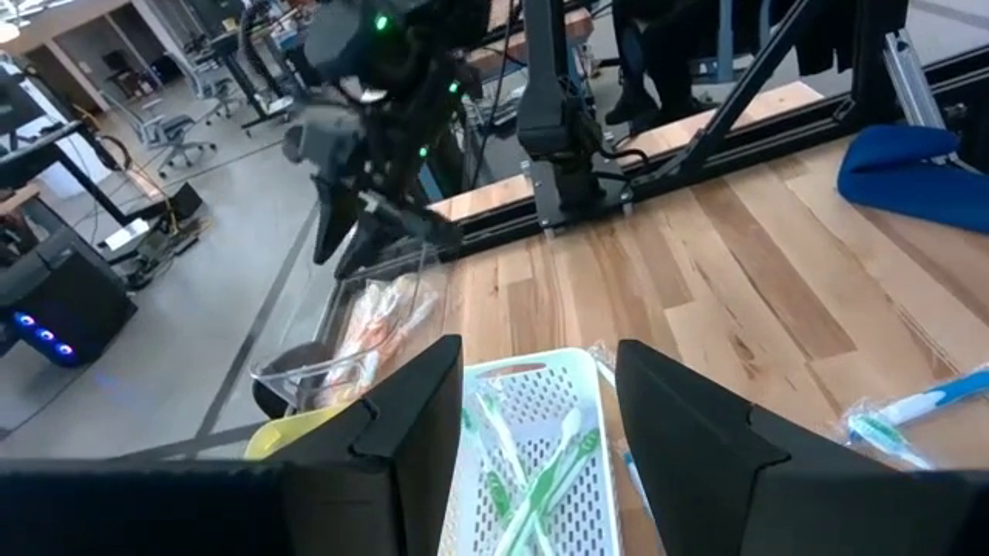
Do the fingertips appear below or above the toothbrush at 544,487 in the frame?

above

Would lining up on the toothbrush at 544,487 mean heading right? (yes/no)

yes

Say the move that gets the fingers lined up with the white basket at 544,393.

2.8 centimeters right, 17.4 centimeters down

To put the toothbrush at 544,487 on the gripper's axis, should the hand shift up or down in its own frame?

down

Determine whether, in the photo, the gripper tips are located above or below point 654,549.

above

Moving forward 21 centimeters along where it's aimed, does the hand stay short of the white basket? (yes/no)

yes

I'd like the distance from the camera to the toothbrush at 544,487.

35.9 centimeters

